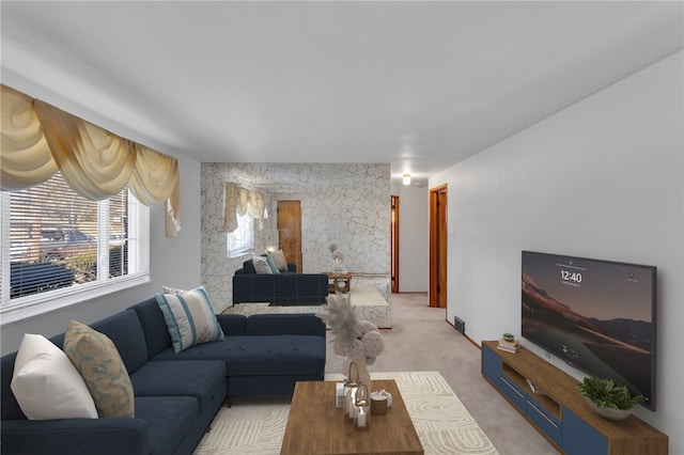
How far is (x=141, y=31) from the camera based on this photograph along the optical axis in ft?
5.86

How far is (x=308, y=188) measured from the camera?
17.9ft

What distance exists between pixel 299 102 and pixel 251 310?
3387mm

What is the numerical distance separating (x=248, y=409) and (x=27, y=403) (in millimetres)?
1689

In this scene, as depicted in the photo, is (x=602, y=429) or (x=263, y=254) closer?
(x=602, y=429)

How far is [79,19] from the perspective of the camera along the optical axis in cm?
170

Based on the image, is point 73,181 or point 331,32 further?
point 73,181

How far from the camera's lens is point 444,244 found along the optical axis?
22.1ft

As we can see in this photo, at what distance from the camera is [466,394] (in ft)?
10.8

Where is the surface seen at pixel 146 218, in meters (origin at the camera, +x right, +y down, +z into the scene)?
(-2.26, -0.11, 4.09)

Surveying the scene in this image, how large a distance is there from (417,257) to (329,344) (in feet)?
14.0

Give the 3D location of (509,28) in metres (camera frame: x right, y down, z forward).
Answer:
(0.83, -0.99, 1.75)

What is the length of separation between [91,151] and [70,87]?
18.3 inches

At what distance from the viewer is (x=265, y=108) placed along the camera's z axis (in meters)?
2.92

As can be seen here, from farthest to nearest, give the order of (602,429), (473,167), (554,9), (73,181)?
(473,167) > (73,181) > (602,429) > (554,9)

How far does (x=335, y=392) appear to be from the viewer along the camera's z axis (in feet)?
7.93

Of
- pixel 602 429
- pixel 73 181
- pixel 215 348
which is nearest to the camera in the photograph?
pixel 602 429

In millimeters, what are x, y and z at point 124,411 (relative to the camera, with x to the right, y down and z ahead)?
(-1150, 974, 1867)

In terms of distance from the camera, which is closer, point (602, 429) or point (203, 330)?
point (602, 429)

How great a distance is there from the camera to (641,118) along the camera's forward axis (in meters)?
2.21

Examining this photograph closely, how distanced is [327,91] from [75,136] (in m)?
1.84

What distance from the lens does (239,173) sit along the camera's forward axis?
5523 millimetres

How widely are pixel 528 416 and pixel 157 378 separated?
2.83 m
